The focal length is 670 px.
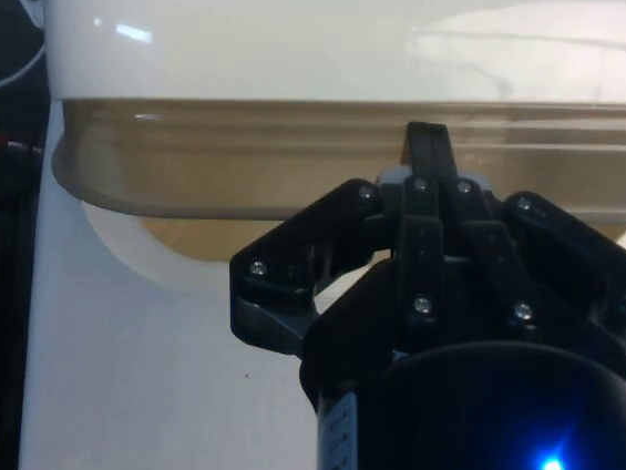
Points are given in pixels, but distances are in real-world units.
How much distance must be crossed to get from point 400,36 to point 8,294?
3.372 ft

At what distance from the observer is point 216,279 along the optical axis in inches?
15.57

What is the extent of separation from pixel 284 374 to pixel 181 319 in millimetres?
97

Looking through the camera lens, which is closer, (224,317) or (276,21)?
(276,21)

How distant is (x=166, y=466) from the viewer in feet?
1.92

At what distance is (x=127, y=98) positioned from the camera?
25.3cm

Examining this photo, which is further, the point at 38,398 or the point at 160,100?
the point at 38,398

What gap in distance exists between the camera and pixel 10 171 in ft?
4.38

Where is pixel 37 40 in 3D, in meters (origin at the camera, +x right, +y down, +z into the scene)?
(-0.508, -0.358, 1.276)

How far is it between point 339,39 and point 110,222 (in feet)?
0.64

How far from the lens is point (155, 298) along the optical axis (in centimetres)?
55.0

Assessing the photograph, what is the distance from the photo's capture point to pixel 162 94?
0.828 feet

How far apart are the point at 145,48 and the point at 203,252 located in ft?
0.56

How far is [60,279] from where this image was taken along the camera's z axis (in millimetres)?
548

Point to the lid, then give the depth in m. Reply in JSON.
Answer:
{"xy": [357, 46], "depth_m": 0.252}

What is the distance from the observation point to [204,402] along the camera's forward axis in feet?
1.87

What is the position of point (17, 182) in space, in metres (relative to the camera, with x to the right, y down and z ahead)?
(-0.575, -0.102, 1.338)
